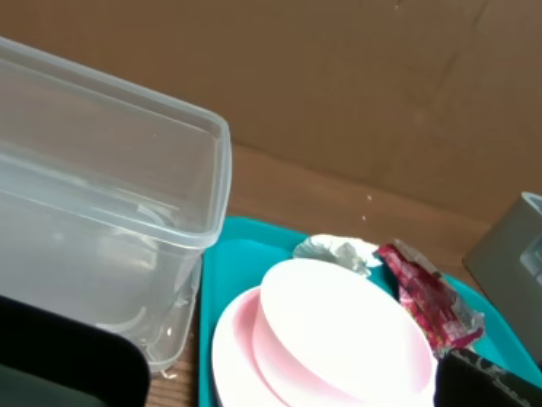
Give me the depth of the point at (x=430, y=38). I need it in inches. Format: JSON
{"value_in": 23.2}

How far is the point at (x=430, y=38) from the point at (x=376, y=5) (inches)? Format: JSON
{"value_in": 3.2}

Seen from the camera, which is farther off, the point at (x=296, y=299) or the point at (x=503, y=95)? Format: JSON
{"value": "point at (x=503, y=95)"}

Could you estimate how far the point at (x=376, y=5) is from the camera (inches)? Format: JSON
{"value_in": 22.0}

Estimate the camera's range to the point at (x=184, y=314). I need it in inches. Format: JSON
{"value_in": 12.9}

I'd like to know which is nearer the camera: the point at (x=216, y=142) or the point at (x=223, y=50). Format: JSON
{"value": "point at (x=216, y=142)"}

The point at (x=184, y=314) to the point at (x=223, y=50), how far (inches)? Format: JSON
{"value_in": 13.9}

